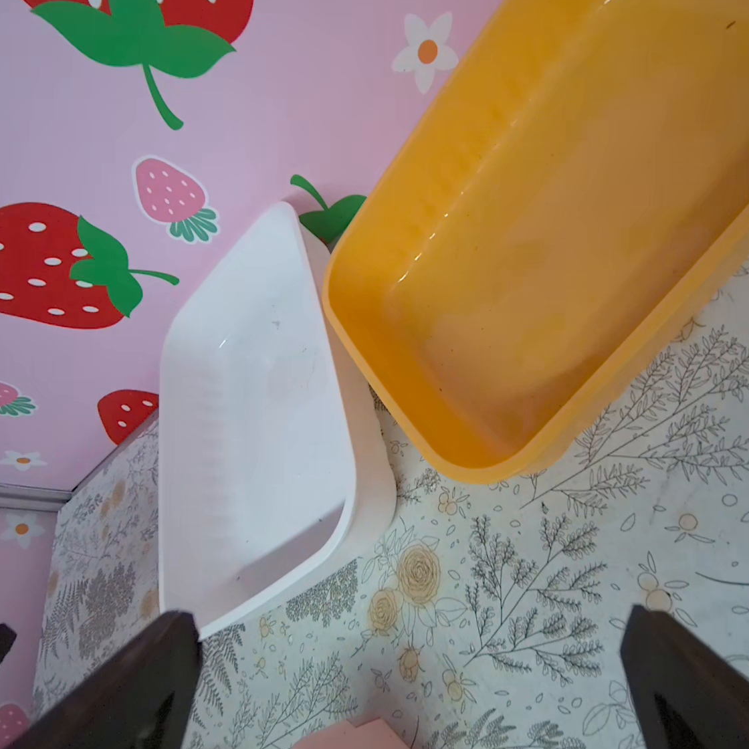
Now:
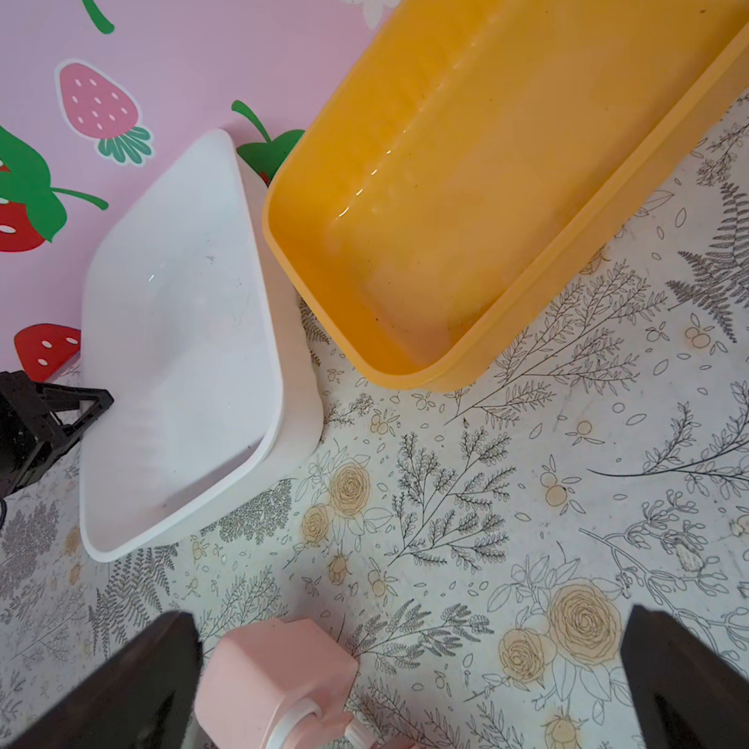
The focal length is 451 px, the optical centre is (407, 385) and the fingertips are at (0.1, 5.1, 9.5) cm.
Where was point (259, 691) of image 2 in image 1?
out of view
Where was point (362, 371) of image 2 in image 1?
[431, 460]
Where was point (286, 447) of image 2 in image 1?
[361, 528]
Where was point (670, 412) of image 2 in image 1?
out of view
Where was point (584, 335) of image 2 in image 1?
[680, 412]
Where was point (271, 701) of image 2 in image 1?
out of view
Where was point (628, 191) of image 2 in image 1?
[736, 252]
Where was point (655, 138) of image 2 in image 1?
out of view
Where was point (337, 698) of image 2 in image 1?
out of view
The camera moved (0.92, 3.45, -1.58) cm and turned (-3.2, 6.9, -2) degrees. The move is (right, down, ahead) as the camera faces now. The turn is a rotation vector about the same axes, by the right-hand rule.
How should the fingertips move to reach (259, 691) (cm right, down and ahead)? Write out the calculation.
Same point in image 1: out of view, so can't triangulate
Estimated depth ≈ 25.7 cm
Right of the camera ≈ -8.5 cm
Down from the camera ≈ 16.3 cm
Offset = (right, down, depth) - fingertips = (-8.5, 16.3, 25.7) - (0.1, 5.1, 9.5) = (-8.6, 11.2, 16.2) cm
Between the fingers? no
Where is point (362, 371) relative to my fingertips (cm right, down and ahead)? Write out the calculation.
Same point in image 1: (431, 460)
Lens distortion: small, but non-square pixels can throw off triangulation
Estimated depth ≈ 27.9 cm
Right of the camera = (x - centre x) * depth / focal length = (362 - 407) * 27.9 / 451 = -2.8 cm
Down from the camera = (y - centre y) * depth / focal length = (371 - 385) * 27.9 / 451 = -0.9 cm
Offset = (right, down, depth) - fingertips = (-2.8, -0.9, 27.9) - (0.1, 5.1, 9.5) = (-2.9, -6.0, 18.4) cm
Between the fingers? no
